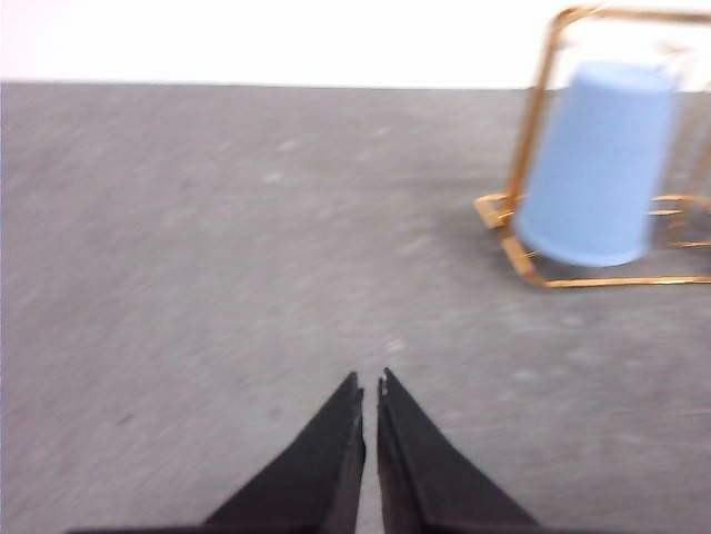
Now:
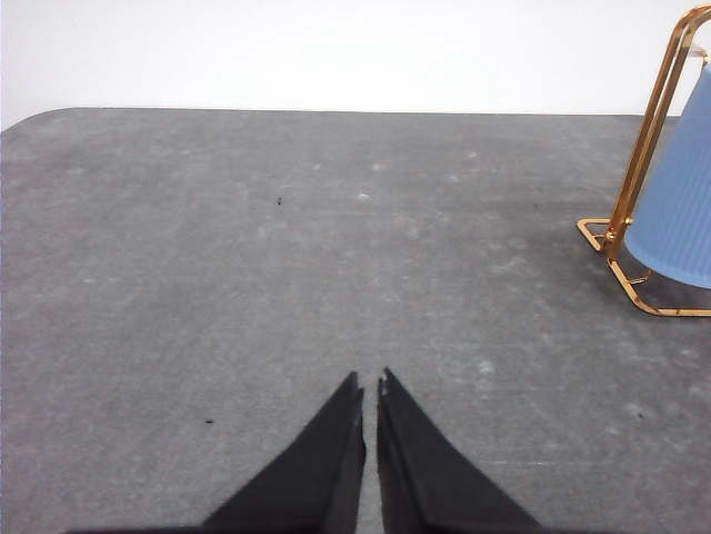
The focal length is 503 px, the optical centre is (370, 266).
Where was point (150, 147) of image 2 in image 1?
[37, 126]
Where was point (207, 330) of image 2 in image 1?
[117, 327]
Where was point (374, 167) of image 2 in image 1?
[283, 146]
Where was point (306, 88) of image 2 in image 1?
[208, 60]
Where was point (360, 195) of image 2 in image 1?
[270, 176]
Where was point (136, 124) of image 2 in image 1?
[19, 99]
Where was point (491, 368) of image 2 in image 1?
[401, 346]
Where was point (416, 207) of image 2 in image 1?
[327, 188]
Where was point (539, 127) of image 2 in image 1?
[443, 103]
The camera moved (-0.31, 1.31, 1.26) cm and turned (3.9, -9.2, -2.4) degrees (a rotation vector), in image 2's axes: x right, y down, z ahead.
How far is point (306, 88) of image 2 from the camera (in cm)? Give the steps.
Same point in image 1: (208, 60)
Lens distortion: small
Corrected for the turn = (208, 60) rotated by (-3.9, 9.2, 2.4) degrees = (304, 101)
Parallax in y = 101 - 88 = 13 px
Pixels from centre = 101 - 266 = -165 px
Depth = (focal length · move down - pixels from centre · move ahead) / parallax = (503 · 1.31 - (-165) · 1.26) / 13 = (658.93 - (-207.9)) / 13 = 866.83 / 13 = 66.7 cm
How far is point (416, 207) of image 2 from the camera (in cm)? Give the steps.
Same point in image 1: (327, 188)
Lens distortion: small
Corrected for the turn = (327, 188) rotated by (-3.9, 9.2, 2.4) degrees = (411, 223)
Parallax in y = 223 - 207 = 16 px
Pixels from centre = 223 - 266 = -43 px
Depth = (focal length · move down - pixels from centre · move ahead) / parallax = (503 · 1.31 - (-43) · 1.26) / 16 = (658.93 - (-54.18)) / 16 = 713.11 / 16 = 44.6 cm
